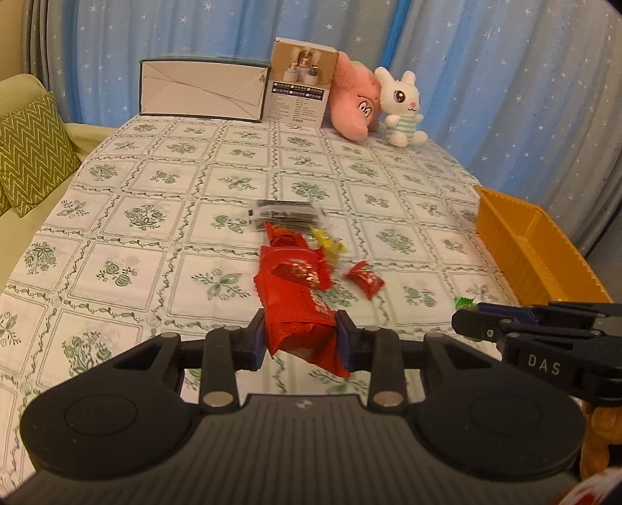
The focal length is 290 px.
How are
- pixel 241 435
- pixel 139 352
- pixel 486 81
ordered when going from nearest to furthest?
pixel 241 435 < pixel 139 352 < pixel 486 81

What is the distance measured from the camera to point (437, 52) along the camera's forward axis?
0.635 m

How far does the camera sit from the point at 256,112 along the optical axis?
21.78 inches

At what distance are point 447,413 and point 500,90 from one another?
3.450 ft

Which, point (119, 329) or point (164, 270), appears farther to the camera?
point (164, 270)

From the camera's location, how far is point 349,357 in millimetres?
98

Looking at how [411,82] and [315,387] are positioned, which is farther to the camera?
[411,82]

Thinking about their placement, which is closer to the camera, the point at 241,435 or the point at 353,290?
the point at 241,435

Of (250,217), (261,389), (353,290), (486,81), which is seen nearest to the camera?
(261,389)

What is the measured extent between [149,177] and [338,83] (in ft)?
1.476

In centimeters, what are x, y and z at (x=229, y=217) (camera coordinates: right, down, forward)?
(-8.3, -3.2, 32.3)

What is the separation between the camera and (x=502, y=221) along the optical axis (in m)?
0.334

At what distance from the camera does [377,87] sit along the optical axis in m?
0.577

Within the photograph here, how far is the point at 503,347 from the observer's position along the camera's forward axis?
0.415 ft

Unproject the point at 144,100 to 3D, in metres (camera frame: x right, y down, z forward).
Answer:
(-0.335, -0.306, 0.489)

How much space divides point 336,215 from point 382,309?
0.480 ft

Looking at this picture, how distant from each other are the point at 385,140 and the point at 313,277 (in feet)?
1.749

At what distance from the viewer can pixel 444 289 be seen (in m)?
0.303

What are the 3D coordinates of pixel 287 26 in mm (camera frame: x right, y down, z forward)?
(-49, -655, 686)

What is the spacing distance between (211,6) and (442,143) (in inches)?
34.92

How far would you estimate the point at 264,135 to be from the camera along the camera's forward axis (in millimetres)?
514

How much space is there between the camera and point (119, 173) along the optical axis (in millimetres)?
343

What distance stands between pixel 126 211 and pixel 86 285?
11.2 cm
